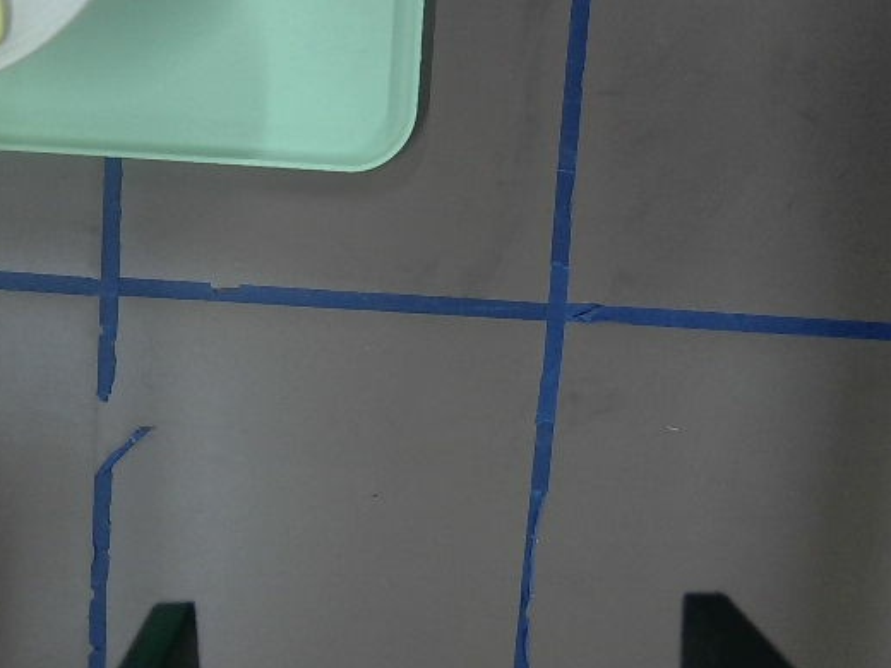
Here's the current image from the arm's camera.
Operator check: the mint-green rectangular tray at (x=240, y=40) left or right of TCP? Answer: left
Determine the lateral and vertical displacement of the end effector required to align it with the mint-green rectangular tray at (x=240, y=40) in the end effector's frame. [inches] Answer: left by 3.3 in and up by 7.1 in
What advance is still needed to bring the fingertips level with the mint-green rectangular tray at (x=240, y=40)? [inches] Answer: 10.6 in
